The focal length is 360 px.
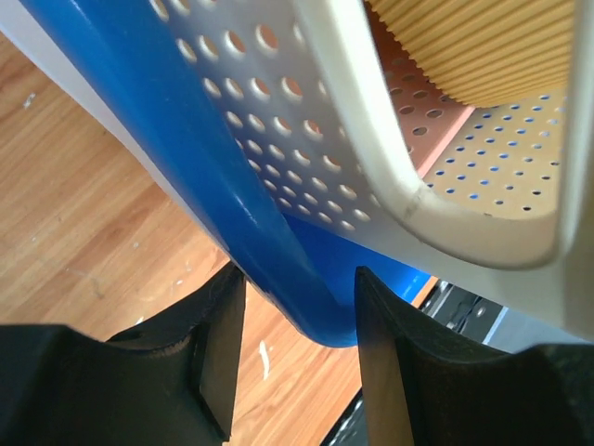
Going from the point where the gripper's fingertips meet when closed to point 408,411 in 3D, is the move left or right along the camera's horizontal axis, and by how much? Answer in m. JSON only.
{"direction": "right", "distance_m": 0.021}

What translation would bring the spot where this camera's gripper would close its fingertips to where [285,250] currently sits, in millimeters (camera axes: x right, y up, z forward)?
(-5, 11, -35)

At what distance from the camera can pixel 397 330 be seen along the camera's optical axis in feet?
0.269

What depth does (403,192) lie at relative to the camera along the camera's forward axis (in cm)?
9.2

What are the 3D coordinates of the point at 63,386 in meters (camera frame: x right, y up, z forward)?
(-0.026, -0.018, 0.039)

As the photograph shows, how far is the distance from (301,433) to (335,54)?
1.123ft

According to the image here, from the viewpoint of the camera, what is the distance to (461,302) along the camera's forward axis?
1.396 ft

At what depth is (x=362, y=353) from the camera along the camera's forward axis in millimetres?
122

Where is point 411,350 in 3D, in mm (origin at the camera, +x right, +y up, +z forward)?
(21, -24, 68)

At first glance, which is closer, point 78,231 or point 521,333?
point 78,231

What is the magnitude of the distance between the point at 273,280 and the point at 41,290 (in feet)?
0.600

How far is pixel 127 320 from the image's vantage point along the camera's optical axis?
24.5 centimetres

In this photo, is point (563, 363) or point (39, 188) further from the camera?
point (39, 188)

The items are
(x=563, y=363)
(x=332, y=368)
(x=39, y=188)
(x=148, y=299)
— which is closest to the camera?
(x=563, y=363)

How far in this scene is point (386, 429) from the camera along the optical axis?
8.6cm

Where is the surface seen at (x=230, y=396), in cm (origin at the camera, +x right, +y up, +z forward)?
(-2.3, -5.4, 11.4)

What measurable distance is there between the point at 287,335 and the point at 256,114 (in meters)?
0.238

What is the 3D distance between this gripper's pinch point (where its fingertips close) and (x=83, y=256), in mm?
160

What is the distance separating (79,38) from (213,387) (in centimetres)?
8.4

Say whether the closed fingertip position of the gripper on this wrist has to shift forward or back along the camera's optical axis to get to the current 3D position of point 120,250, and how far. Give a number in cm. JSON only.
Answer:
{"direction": "forward", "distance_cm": 8.9}

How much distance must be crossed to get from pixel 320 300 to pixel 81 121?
0.191 m

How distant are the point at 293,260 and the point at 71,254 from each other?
17.8cm

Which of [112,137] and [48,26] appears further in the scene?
[112,137]

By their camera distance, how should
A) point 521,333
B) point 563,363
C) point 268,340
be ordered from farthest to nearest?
point 521,333
point 268,340
point 563,363

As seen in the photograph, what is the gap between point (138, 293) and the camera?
247 mm

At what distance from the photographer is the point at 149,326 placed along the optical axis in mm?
81

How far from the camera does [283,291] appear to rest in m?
0.121
